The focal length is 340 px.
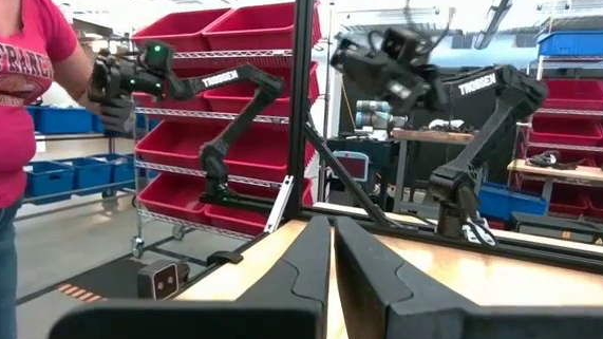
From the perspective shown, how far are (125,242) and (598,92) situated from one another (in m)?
4.428

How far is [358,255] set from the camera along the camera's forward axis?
0.079m

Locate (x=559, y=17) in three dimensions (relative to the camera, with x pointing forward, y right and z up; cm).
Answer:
(378.0, 284.4, 168.0)

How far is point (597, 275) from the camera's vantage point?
0.620m

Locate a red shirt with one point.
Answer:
(1,96)

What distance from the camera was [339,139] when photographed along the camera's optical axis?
2950 millimetres

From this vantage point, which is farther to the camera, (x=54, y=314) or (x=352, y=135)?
(x=352, y=135)

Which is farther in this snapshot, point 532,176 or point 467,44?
point 467,44

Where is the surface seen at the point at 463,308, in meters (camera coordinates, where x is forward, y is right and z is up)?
(0.038, 0.018, -0.016)

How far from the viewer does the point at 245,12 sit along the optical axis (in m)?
1.958

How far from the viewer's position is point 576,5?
3.700 metres

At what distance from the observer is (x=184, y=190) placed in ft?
7.837

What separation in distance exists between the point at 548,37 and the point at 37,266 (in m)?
4.639

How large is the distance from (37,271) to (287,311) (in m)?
2.950

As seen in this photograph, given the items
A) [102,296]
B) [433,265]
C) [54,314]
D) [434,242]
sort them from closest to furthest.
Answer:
1. [433,265]
2. [434,242]
3. [54,314]
4. [102,296]

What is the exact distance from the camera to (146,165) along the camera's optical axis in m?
2.352

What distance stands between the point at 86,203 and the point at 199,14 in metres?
2.772

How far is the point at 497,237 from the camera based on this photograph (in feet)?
2.429
